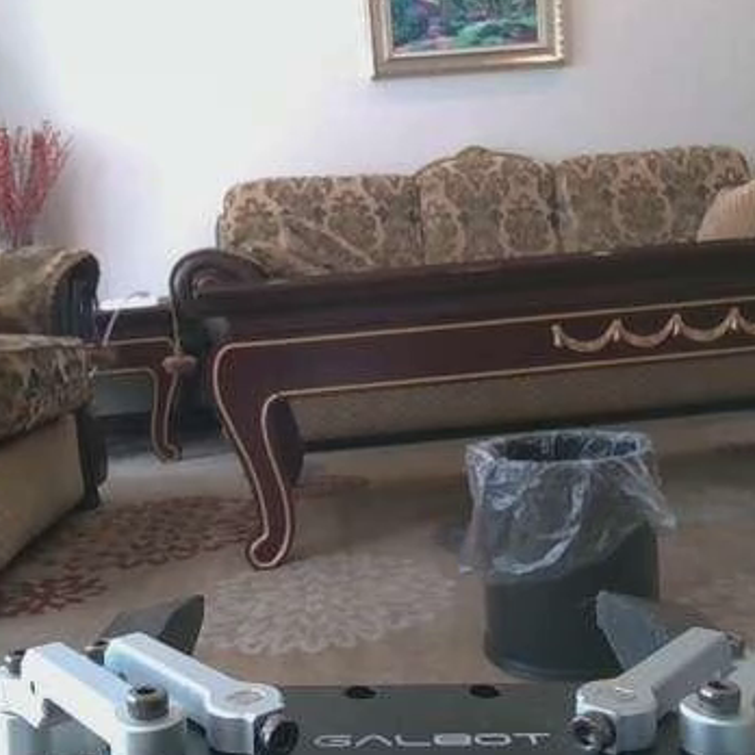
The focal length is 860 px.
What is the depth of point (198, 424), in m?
3.266
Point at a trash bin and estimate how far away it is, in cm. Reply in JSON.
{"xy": [569, 506], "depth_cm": 95.5}
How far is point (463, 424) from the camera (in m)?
2.703
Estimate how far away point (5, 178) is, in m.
3.218
